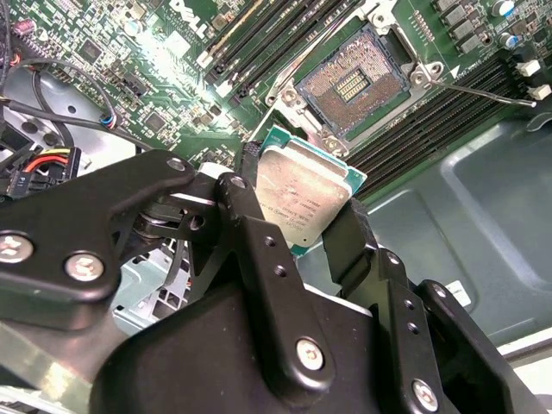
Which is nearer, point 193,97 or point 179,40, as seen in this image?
point 179,40

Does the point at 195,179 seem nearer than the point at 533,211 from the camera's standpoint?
Yes

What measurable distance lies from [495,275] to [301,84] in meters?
0.159

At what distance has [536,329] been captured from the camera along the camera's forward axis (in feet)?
0.483

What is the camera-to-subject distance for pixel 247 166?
0.134m

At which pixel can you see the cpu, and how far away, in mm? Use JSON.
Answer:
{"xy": [303, 194], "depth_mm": 149}

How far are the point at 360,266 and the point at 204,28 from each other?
0.173 meters

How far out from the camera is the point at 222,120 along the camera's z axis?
9.65 inches

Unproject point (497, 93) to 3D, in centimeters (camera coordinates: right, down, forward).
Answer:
(15.0, -7.5, 22.8)

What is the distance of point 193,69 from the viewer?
225mm

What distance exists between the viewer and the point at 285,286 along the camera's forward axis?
3.08 inches

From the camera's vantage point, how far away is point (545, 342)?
14.3 centimetres

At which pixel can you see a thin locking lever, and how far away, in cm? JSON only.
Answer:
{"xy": [497, 97], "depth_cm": 18.8}

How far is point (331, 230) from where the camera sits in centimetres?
15.6

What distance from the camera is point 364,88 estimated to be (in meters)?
0.227

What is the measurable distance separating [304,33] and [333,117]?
5.8 centimetres

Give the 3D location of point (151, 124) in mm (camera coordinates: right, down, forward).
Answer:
(-90, -58, 248)

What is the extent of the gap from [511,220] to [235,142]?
185 mm

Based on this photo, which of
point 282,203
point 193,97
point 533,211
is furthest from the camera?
point 193,97
